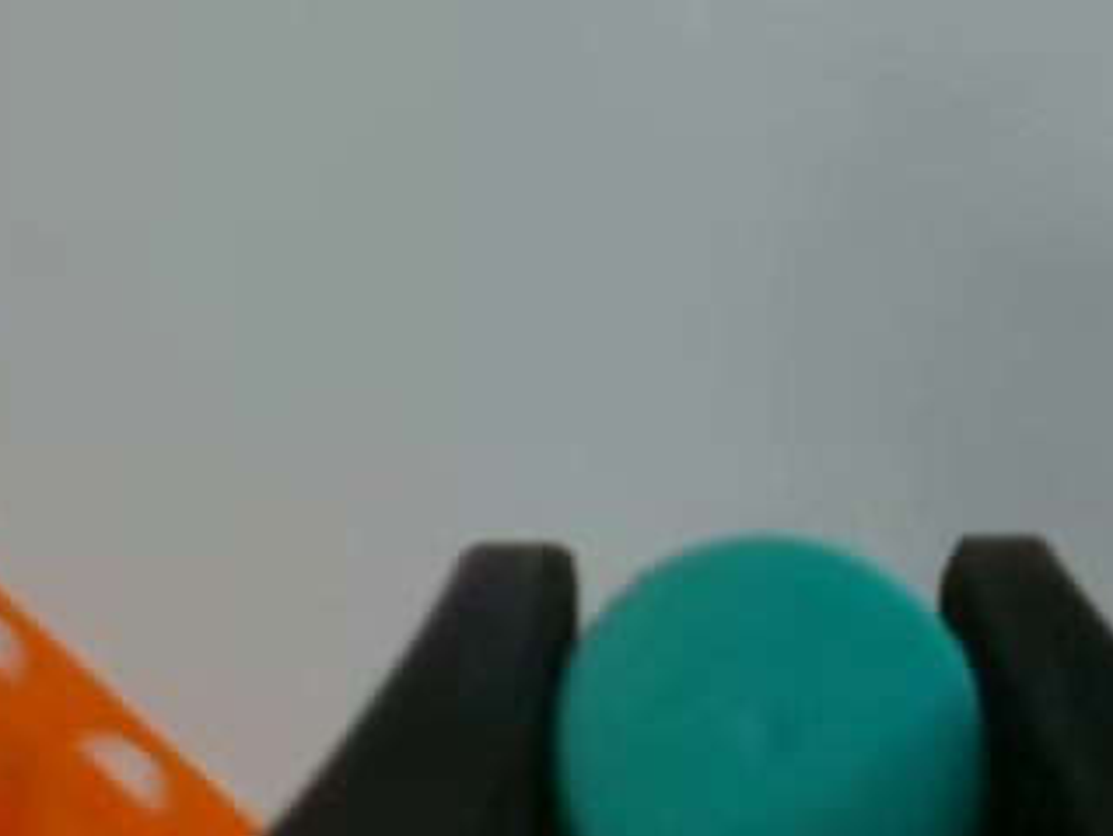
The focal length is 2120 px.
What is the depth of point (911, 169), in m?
0.501
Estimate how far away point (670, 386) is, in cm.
45.5
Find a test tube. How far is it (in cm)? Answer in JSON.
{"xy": [771, 753], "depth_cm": 9.6}
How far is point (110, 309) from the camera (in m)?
0.447
